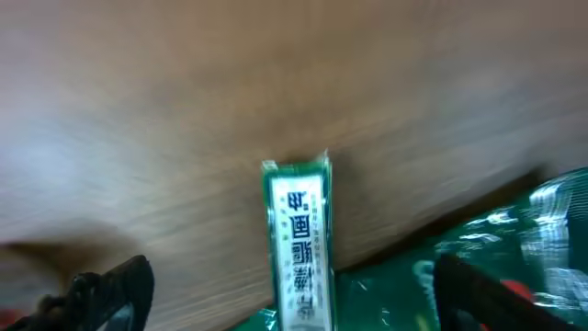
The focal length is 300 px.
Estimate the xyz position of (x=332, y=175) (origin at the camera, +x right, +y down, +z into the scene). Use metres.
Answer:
(0.021, 0.005, 0.167)

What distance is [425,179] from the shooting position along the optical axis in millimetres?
169

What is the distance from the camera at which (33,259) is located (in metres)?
0.16

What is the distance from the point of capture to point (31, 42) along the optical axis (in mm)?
160

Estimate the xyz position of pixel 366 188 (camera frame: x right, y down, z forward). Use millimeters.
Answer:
(40, 13, 168)

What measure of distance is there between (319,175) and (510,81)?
0.421ft

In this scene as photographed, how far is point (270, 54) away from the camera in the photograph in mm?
164

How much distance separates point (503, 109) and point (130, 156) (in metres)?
0.21

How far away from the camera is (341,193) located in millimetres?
168

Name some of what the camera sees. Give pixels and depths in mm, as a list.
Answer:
- slim green-and-white box (296, 229): 134 mm
- green pouch (514, 248): 168 mm

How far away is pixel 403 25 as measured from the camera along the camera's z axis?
0.543 feet

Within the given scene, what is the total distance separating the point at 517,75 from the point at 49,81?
0.26 metres

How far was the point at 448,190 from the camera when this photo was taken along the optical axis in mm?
170

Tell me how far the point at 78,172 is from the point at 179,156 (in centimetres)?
5.7

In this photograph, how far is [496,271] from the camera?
16.8 cm
